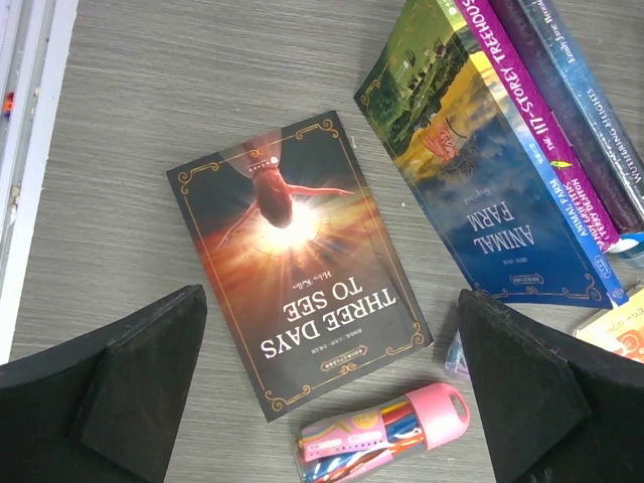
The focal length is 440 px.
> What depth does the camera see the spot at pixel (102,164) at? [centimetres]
Approximately 35.6 centimetres.
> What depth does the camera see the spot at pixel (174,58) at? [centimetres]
Approximately 36.7 centimetres.
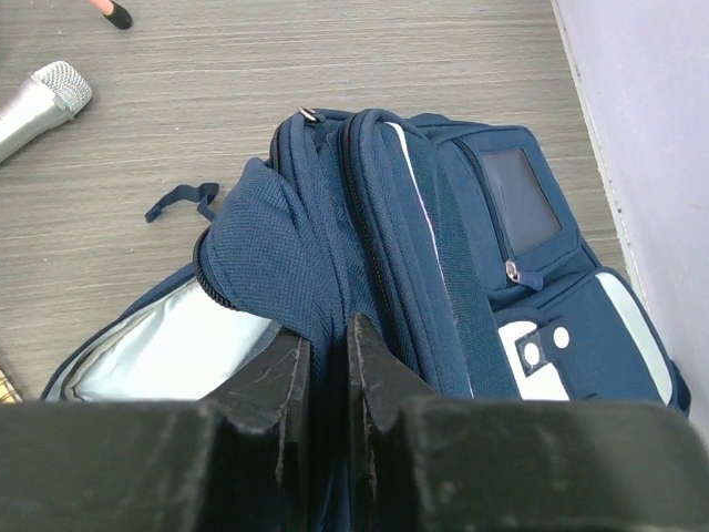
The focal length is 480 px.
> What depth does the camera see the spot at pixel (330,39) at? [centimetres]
Approximately 51.4 centimetres.
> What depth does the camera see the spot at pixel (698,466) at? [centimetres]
Approximately 3.3 centimetres.
